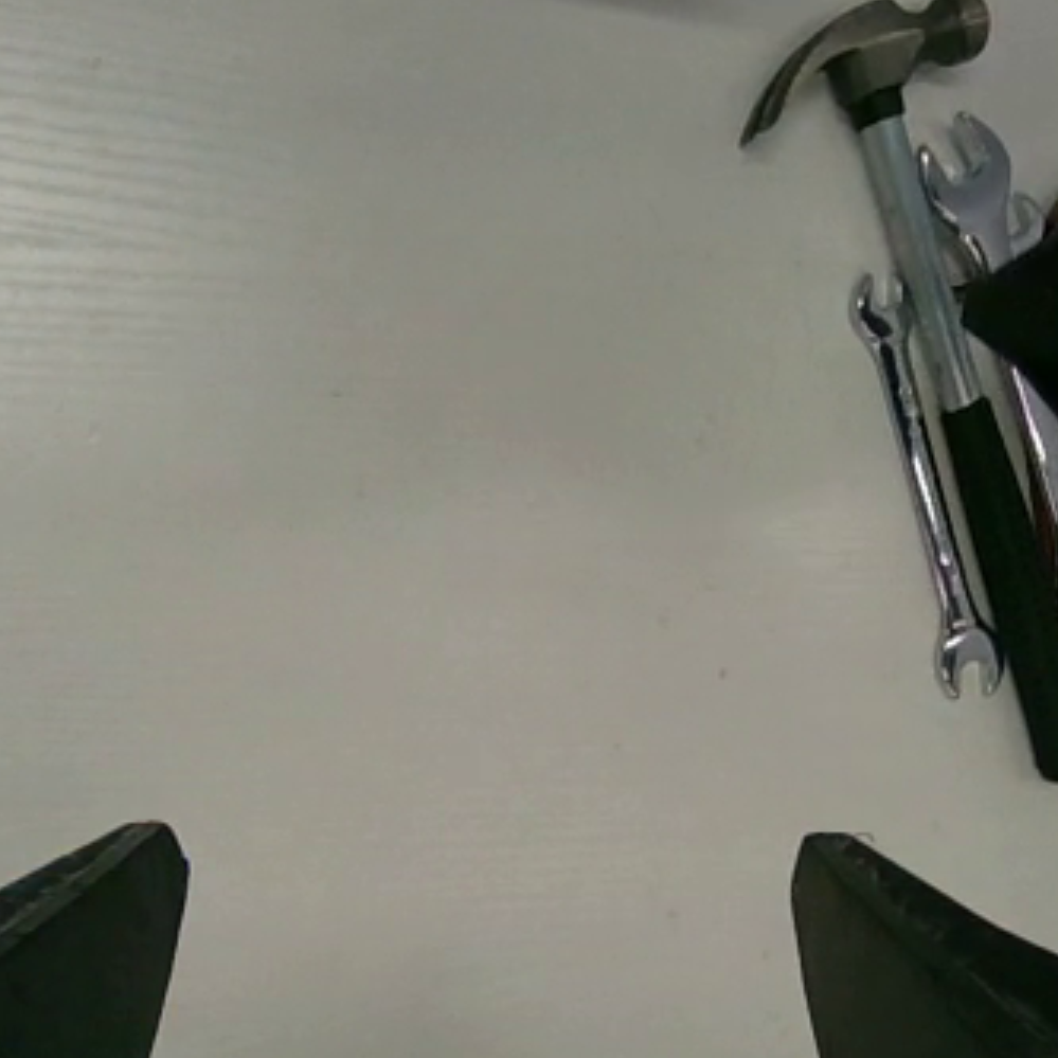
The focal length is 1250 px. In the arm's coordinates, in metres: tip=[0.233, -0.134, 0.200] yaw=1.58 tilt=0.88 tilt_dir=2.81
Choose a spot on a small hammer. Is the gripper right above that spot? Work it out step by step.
Small hammer: pixel (881, 42)
Where the gripper would land: (249, 731)
Error right in the image: about 0.173 m
Error up in the image: about 0.191 m
Image right, in the arm's axes = (cos(yaw), sin(yaw)) = (cos(1.58), sin(1.58)) = (-0.009, 1.000)
Image up, in the arm's axes = (-sin(yaw), cos(yaw)) = (-1.000, -0.009)
Move = error right * image right + error up * image up = 0.173 * (-0.009, 1.000) + 0.191 * (-1.000, -0.009) = (-0.193, 0.171) m
Target = tip + move = (0.233, -0.134) + (-0.193, 0.171) = (0.040, 0.037) m
Length of the move = sqrt((-0.193)^2 + 0.171^2) = 0.258 m
Lined up (within 0.02 m)? 0.258 >= 0.02, so no
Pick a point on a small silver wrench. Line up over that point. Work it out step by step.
Small silver wrench: pixel (967, 643)
Where the gripper would land: (249, 731)
Error right in the image: about 0.223 m
Error up in the image: about 0.022 m
Image right, in the arm's axes = (cos(yaw), sin(yaw)) = (cos(1.58), sin(1.58)) = (-0.009, 1.000)
Image up, in the arm's axes = (-sin(yaw), cos(yaw)) = (-1.000, -0.009)
Move = error right * image right + error up * image up = 0.223 * (-0.009, 1.000) + 0.022 * (-1.000, -0.009) = (-0.024, 0.223) m
Target = tip + move = (0.233, -0.134) + (-0.024, 0.223) = (0.209, 0.089) m
Length of the move = sqrt((-0.024)^2 + 0.223^2) = 0.224 m
Already lined up (within 0.02 m)? 0.224 >= 0.02, so no
